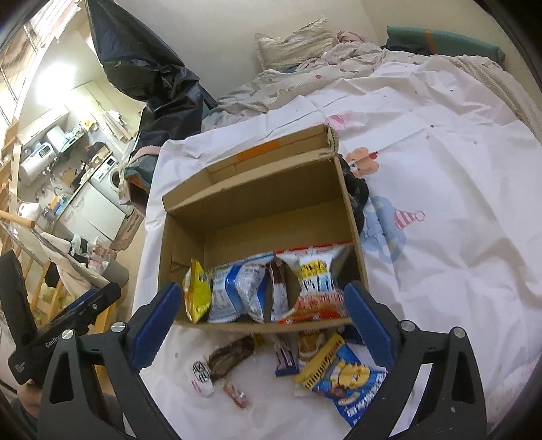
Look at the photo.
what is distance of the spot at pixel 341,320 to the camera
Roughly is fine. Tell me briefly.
Close to 7 inches.
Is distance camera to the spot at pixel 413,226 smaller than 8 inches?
no
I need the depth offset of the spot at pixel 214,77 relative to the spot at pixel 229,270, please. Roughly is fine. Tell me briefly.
It's 39 inches farther away.
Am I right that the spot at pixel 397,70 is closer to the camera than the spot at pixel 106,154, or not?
yes
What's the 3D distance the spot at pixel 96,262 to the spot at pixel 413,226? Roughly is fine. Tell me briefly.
Looks like 100 inches.
